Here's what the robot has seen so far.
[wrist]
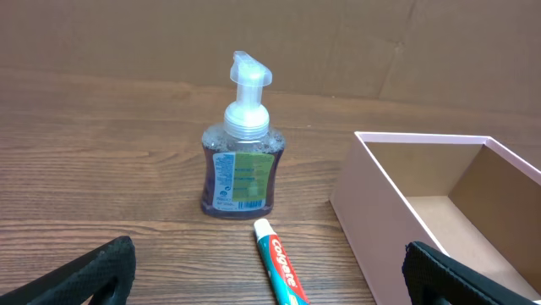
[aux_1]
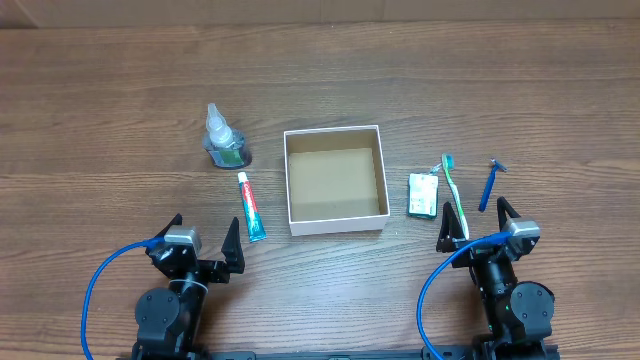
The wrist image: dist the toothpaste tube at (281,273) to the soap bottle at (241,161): 106 millimetres
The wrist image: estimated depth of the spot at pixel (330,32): 556 millimetres
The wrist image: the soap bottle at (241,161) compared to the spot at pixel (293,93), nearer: the soap bottle at (241,161)
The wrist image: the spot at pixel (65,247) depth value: 252 millimetres
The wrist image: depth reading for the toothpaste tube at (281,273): 244 millimetres
